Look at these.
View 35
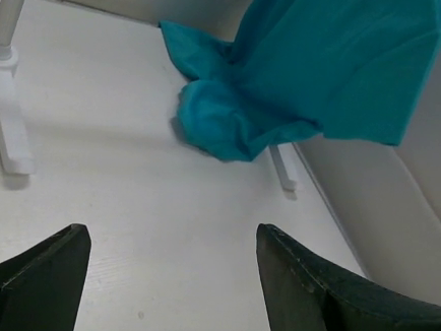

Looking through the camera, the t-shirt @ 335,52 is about 62.3cm away.
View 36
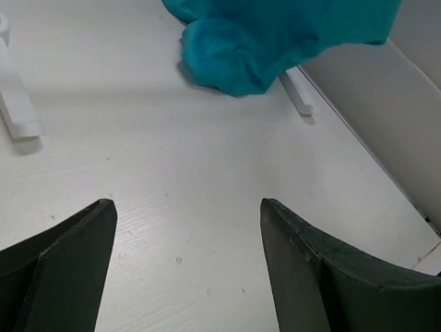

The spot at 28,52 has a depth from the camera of 46.7cm.
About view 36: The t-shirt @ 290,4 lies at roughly 61.1cm from the camera.
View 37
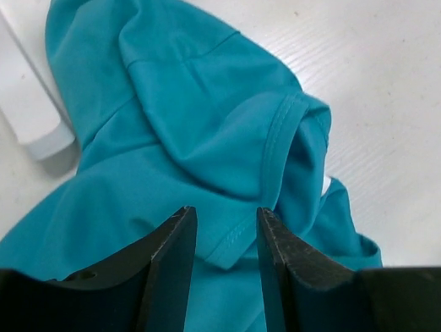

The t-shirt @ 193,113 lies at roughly 21.6cm from the camera.
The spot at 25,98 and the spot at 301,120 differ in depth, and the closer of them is the spot at 301,120.
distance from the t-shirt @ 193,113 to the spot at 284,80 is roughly 6.5cm
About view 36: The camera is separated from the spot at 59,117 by 42.8cm.
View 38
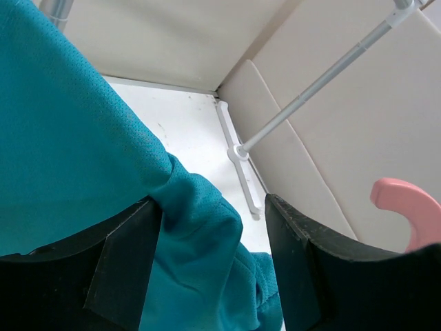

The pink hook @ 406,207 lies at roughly 13.3cm from the camera.
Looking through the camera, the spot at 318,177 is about 73.7cm away.
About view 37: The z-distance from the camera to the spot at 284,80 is 22.3cm.
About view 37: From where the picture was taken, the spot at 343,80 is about 24.4cm away.
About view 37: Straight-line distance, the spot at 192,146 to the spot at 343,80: 13.0cm.
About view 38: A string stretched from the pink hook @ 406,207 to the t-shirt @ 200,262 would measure 11.0cm.
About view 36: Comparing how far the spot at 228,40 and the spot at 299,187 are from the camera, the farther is the spot at 228,40.
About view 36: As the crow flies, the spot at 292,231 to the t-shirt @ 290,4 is 59.1cm.
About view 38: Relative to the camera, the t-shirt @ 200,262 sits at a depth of 14.7cm.
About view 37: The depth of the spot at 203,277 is 19.8cm.
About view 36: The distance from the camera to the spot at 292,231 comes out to 10.5cm.
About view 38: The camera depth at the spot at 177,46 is 66.2cm.
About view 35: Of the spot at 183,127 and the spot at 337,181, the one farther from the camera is the spot at 337,181.
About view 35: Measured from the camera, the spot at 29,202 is 43.2cm away.
